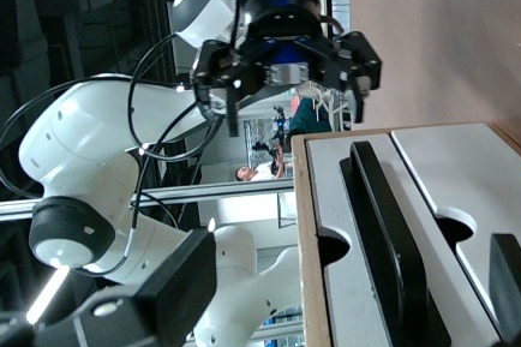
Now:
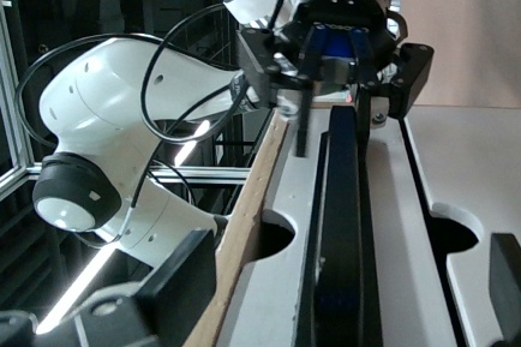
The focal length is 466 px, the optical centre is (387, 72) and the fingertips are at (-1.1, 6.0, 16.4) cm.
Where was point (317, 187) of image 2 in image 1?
[354, 206]
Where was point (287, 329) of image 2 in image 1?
[372, 303]
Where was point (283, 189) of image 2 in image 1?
[326, 210]
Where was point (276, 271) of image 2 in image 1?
[348, 269]
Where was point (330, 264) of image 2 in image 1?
[404, 258]
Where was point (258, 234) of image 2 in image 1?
[319, 246]
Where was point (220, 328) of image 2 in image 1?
[327, 308]
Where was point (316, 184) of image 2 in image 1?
[353, 203]
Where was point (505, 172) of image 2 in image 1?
[482, 178]
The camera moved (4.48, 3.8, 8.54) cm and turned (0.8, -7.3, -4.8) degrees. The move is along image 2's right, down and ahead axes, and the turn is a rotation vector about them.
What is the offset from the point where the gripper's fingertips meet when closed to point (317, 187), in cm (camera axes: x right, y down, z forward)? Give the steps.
Same point in image 1: (354, 206)
Lens distortion: small
Corrected for the turn = (354, 206) rotated by (-0.8, 7.3, 4.8) degrees = (402, 212)
Disparity in x = 402 - 317 = 85 px
Pixels from centre = 402 - 387 = 15 px
Depth = (focal length * move right - pixels from centre * move ahead) / disparity = (466 * 4.48 - 15 * 8.54) / 85 = (2087.68 - 128.1) / 85 = 1959.58 / 85 = 23.1 cm
Right of the camera = (x - centre x) * depth / focal length = (317 - 387) * 23.1 / 466 = -3.5 cm
Down from the camera = (y - centre y) * depth / focal length = (187 - 72) * 23.1 / 466 = 5.7 cm
Offset = (right, down, depth) - fingertips = (-3.5, 5.7, 23.1) - (-1.1, 6.0, 16.4) = (-2.4, -0.3, 6.7) cm
If I closed now, would that point be between the fingertips? no
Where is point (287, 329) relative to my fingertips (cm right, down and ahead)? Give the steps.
Same point in image 1: (372, 303)
Lens distortion: small
Corrected for the turn = (372, 303) rotated by (-0.8, 7.3, 4.8) degrees = (412, 312)
Disparity in x = 412 - 287 = 125 px
Pixels from centre = 412 - 387 = 25 px
Depth = (focal length * move right - pixels from centre * move ahead) / disparity = (466 * 4.48 - 25 * 8.54) / 125 = (2087.68 - 213.5) / 125 = 1874.18 / 125 = 15.0 cm
Right of the camera = (x - centre x) * depth / focal length = (287 - 387) * 15.0 / 466 = -3.2 cm
Down from the camera = (y - centre y) * depth / focal length = (329 - 72) * 15.0 / 466 = 8.3 cm
Offset = (right, down, depth) - fingertips = (-3.2, 8.3, 15.0) - (-1.1, 6.0, 16.4) = (-2.1, 2.3, -1.4) cm
If I closed now, would that point be between the fingertips? no
